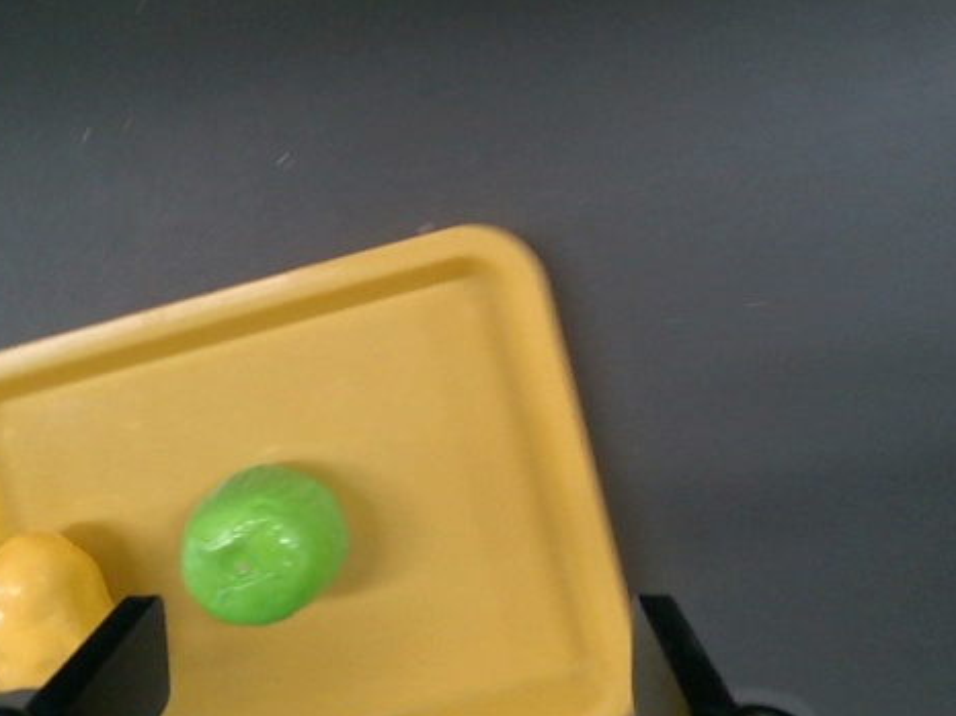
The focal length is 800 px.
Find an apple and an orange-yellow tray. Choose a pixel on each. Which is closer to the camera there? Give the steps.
Apple: at (263, 544), depth ~ 35.1 cm
Orange-yellow tray: at (396, 370), depth ~ 41.0 cm
Comparison: 35.1 < 41.0
Answer: apple
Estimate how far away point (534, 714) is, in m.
0.399
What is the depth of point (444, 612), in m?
0.416
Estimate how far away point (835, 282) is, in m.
0.393
